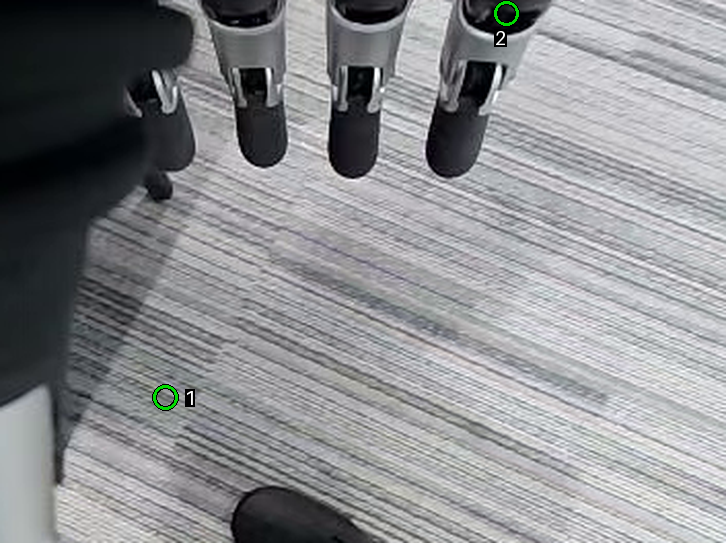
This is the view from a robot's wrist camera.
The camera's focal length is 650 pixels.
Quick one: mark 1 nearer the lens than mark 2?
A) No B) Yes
A
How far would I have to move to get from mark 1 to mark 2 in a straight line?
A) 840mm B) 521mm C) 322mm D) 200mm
B
